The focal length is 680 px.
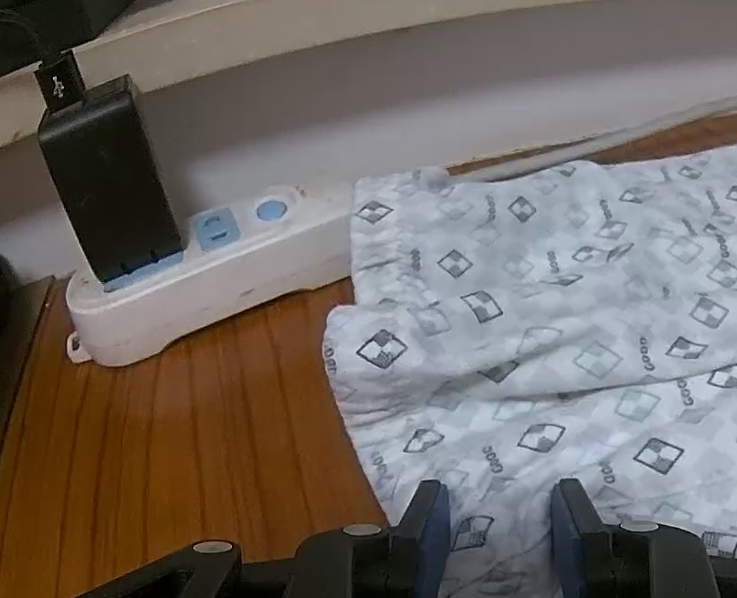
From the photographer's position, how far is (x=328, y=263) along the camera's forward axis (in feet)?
0.878

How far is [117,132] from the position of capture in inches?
8.93

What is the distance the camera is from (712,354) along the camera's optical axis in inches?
6.73

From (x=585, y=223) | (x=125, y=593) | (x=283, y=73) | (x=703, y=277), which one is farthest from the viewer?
(x=283, y=73)

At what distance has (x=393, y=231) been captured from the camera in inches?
9.38

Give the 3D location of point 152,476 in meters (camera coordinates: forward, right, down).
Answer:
(0.207, -0.070, 0.054)

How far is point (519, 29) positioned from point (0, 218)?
27.1cm

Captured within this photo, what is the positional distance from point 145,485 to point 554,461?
0.127m

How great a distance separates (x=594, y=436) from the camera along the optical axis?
158 mm

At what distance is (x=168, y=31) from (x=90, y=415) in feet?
0.479

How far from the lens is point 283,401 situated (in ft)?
0.734

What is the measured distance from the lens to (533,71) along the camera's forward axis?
32.7 centimetres

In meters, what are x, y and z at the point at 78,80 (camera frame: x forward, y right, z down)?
(0.227, -0.108, -0.079)

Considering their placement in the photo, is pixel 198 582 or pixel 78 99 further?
pixel 78 99

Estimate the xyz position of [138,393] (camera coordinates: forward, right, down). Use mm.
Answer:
(242, -86, 33)

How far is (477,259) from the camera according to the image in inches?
8.97

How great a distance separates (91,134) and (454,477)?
16.7 cm

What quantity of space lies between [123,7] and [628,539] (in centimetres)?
32.6

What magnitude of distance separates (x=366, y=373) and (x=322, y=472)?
0.133ft

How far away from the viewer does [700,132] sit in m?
0.327

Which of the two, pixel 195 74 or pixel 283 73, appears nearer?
pixel 195 74

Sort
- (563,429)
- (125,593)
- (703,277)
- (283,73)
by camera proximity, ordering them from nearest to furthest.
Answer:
(125,593) < (563,429) < (703,277) < (283,73)

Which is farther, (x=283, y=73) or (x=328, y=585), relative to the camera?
(x=283, y=73)
